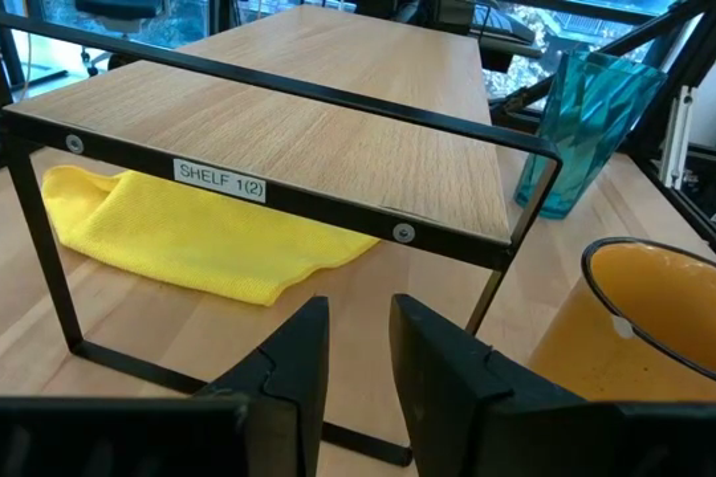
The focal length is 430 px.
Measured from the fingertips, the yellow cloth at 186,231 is 9 inches away.
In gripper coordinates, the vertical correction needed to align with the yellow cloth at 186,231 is 2 inches down.
